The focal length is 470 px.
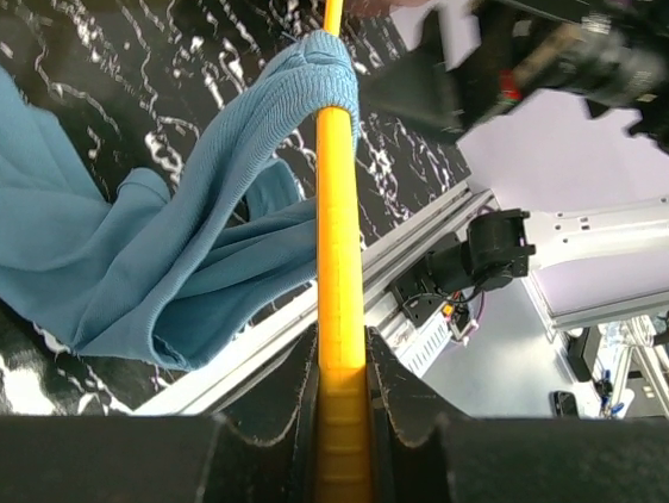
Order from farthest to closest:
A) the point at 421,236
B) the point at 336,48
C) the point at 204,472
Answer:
the point at 421,236 → the point at 336,48 → the point at 204,472

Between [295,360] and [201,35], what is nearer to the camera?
[295,360]

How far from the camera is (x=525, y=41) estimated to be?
270 mm

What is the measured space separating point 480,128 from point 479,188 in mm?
111

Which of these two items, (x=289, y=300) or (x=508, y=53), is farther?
(x=289, y=300)

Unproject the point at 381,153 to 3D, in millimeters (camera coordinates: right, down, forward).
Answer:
(69, -142, 678)

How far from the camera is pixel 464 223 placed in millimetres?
784

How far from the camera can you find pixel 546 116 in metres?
0.78

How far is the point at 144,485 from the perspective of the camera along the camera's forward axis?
31 mm

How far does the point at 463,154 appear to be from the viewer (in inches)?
34.45

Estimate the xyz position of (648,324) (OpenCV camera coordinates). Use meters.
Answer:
(0.842, 0.196, 1.196)

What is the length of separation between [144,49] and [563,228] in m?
0.48

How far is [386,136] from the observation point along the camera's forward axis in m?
0.70

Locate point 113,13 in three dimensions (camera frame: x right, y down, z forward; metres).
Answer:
(-0.208, -0.223, 0.449)

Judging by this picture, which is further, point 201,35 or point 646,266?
point 646,266

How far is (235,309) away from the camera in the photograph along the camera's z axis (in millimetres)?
274

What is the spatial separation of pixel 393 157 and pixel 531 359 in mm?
423

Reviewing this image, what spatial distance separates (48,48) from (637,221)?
0.60 m

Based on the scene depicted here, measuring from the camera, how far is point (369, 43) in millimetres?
760

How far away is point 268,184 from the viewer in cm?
45.3

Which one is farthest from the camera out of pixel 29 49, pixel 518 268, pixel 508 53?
pixel 518 268

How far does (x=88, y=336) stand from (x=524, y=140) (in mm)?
755

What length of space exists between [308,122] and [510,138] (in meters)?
0.42
